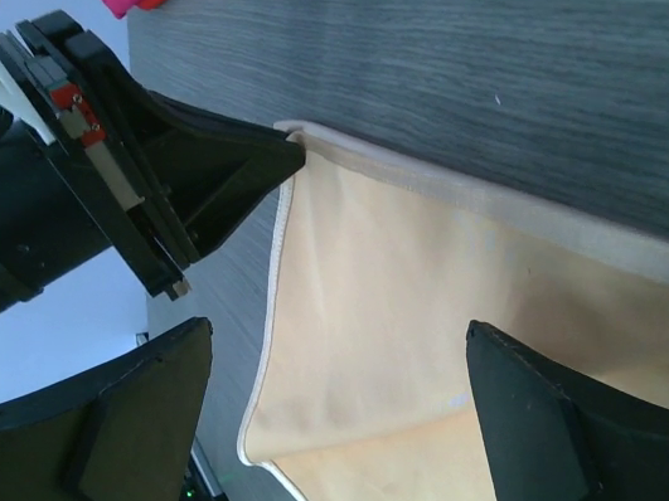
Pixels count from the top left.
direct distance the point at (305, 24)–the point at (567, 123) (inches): 6
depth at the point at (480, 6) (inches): 6
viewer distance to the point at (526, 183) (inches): 6
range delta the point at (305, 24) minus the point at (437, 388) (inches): 2
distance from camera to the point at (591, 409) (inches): 3
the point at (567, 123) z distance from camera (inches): 6
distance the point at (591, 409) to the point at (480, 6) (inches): 5
